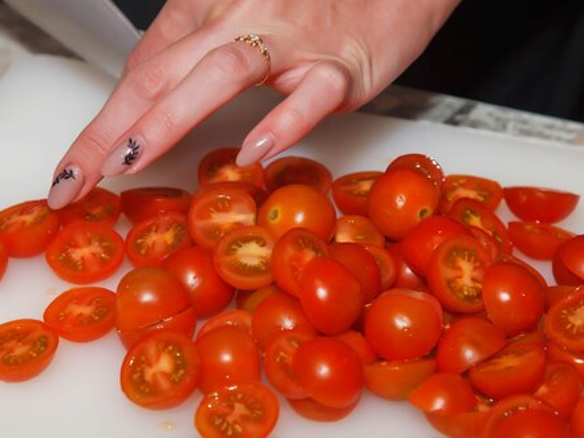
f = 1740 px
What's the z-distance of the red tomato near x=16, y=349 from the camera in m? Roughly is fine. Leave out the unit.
0.61
